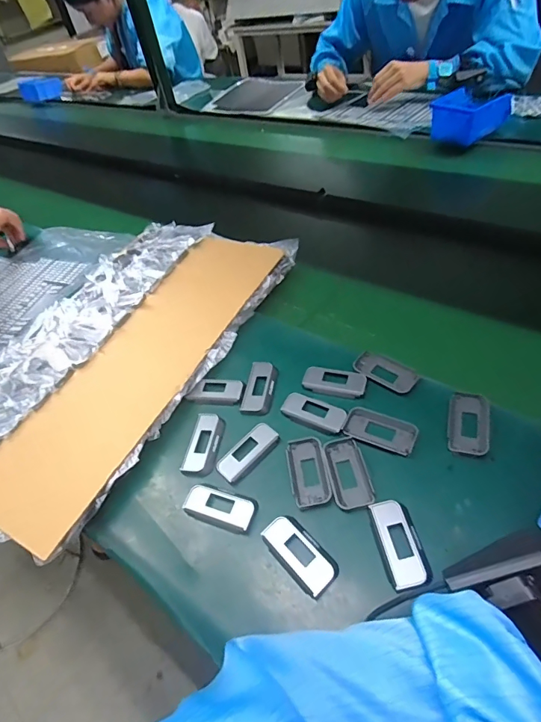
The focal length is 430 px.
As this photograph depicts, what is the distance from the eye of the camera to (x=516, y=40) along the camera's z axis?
40.65 inches

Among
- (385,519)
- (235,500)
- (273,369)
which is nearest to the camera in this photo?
(385,519)

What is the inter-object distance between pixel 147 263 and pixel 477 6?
3.497 ft

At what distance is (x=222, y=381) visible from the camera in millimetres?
545

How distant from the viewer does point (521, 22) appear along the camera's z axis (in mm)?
1026

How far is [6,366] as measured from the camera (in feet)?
1.97

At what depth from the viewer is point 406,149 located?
3.307 ft

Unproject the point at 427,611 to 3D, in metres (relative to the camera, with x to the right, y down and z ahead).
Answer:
(0.105, 0.167, 0.287)

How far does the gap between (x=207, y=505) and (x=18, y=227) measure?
751mm

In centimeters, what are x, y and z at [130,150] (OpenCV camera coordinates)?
(-54.7, -82.1, 167.3)

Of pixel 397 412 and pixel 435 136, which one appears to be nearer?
pixel 397 412

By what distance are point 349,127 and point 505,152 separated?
377mm

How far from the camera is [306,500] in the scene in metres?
0.43

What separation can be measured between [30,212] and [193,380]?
951mm

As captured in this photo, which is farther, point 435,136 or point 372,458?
point 435,136

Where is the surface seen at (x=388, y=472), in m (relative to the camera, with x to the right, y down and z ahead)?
(0.120, 0.113, 0.435)

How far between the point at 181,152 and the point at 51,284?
97.0 centimetres

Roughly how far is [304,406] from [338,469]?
8.8cm

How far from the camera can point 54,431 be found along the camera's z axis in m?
0.54

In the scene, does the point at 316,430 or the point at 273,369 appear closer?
the point at 316,430

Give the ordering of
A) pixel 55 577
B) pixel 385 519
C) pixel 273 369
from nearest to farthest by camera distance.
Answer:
pixel 385 519 < pixel 273 369 < pixel 55 577

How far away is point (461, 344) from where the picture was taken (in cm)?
55.0

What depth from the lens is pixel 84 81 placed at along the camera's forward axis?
1757 mm
